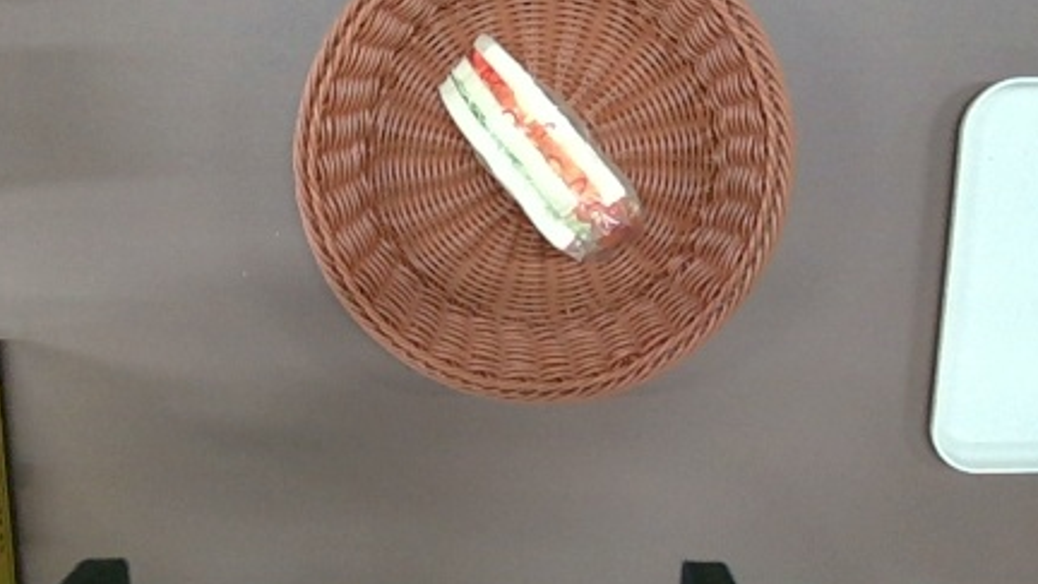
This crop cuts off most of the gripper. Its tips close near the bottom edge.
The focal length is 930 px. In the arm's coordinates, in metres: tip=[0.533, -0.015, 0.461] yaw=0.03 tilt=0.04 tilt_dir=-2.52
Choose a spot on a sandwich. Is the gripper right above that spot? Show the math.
Sandwich: pixel (537, 147)
Spot straight below the gripper: (480, 229)
Offset right in the image ≈ 0.034 m
Offset up in the image ≈ 0.057 m
Image right, in the arm's axes = (cos(yaw), sin(yaw)) = (cos(0.03), sin(0.03)) = (1.000, 0.030)
Image up, in the arm's axes = (-sin(yaw), cos(yaw)) = (-0.030, 1.000)
Move = offset right * image right + offset up * image up = 0.034 * (1.000, 0.030) + 0.057 * (-0.030, 1.000) = (0.032, 0.058) m
Target = tip + move = (0.533, -0.015) + (0.032, 0.058) = (0.565, 0.043) m
Length of the move = sqrt(0.032^2 + 0.058^2) = 0.066 m
Lined up (within 0.02 m)? 0.066 >= 0.02, so no
